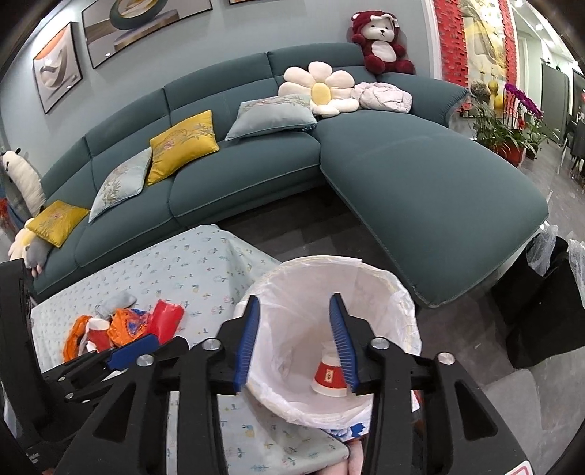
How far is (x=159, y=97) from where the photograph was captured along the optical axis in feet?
3.389

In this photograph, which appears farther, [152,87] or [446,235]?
[152,87]

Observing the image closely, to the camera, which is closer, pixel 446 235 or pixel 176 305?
pixel 176 305

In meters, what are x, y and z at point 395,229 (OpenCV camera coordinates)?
(0.249, -0.041, 0.520)

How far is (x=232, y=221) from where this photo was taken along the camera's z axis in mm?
1235

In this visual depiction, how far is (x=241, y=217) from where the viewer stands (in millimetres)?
1251

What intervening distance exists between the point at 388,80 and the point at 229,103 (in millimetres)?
1077

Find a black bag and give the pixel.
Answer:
(544, 303)

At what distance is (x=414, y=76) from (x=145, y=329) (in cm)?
179.2

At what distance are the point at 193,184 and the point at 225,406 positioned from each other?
85.0cm

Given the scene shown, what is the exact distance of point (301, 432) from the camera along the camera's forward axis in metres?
0.287

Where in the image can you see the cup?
(329, 378)

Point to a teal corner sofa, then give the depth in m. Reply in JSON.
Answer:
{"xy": [421, 175], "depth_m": 0.563}

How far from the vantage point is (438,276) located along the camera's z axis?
41.3cm

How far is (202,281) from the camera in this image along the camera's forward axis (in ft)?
1.329

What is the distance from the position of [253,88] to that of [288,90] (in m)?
0.238

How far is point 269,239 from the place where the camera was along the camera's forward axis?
1.100 metres

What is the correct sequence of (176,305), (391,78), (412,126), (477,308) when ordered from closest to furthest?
(176,305) → (477,308) → (412,126) → (391,78)

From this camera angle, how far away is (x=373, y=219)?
59.4cm

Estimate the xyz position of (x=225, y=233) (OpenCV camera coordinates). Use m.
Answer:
(-0.160, -0.029, 0.513)

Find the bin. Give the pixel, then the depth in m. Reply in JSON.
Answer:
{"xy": [398, 296], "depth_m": 0.285}
